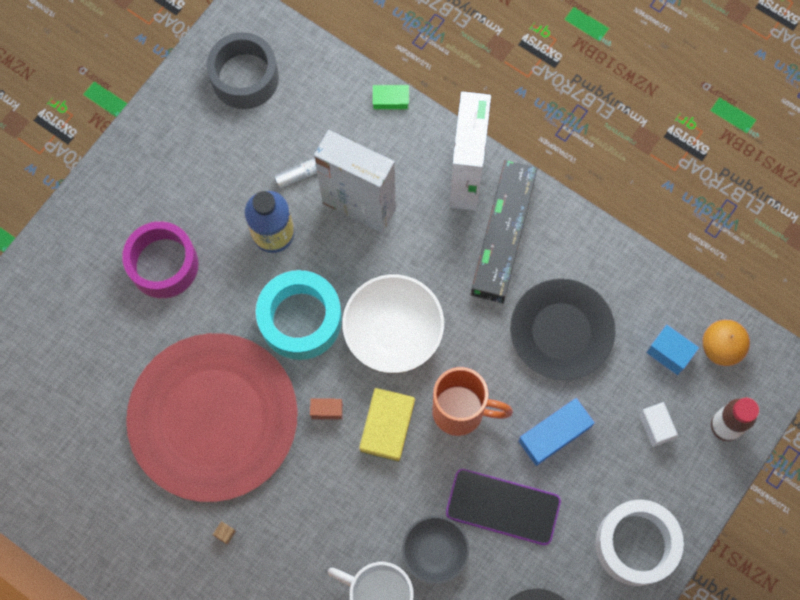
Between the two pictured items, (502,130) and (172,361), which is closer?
(172,361)

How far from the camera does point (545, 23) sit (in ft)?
8.572

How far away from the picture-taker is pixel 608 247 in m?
1.849

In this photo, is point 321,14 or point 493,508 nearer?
point 493,508

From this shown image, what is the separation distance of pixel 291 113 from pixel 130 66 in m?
0.802

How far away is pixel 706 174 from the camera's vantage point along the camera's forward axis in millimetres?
2522

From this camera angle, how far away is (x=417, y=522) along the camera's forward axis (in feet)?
5.649

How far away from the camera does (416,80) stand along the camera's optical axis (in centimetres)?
258.1

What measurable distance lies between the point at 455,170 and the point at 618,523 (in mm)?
512

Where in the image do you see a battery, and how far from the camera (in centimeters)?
[295, 173], 186.1 centimeters

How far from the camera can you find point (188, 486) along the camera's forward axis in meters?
1.749

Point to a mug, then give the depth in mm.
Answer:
[463,402], 1786 mm

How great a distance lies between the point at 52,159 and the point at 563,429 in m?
1.269

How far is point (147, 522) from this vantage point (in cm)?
174.8

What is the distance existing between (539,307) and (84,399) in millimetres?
633

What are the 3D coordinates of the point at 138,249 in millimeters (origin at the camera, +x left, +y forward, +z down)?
(363, 1835, -70)

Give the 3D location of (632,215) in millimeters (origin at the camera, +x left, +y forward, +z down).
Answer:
(-440, 2501, -160)

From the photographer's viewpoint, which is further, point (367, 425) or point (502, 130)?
point (502, 130)

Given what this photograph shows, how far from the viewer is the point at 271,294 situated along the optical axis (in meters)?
1.784
